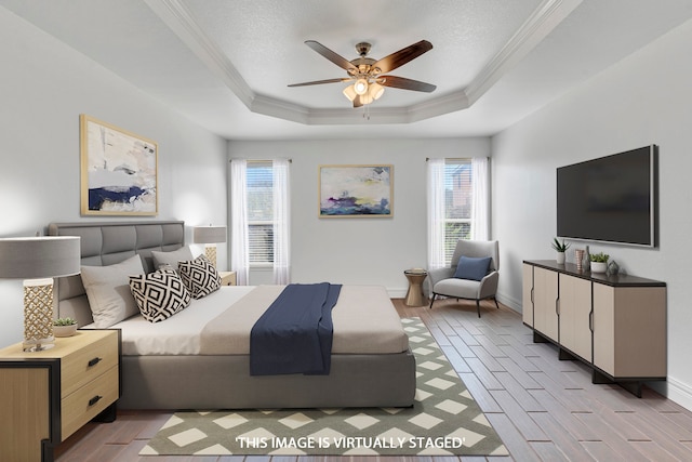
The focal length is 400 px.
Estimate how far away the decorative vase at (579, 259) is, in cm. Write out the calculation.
Opposite edges: (579, 248), (578, 270)
Physical span ≈ 19.7 cm
Apparent span = sqrt((579 - 578)^2 + (270 - 248)^2) = 22 px
Distance = focal length * physical span / apparent span = 400 * 19.7 / 22 = 358.2 cm
